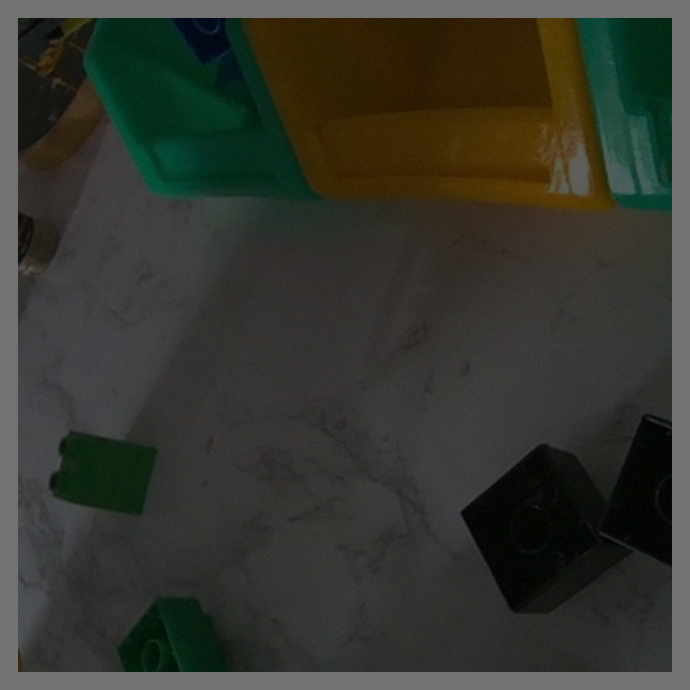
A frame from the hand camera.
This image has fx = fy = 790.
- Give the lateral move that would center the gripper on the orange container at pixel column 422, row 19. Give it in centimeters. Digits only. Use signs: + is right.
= +0.5
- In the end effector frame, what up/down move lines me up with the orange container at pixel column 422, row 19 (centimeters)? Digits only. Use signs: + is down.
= -5.9
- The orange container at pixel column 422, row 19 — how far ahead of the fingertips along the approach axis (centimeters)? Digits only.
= 25.8
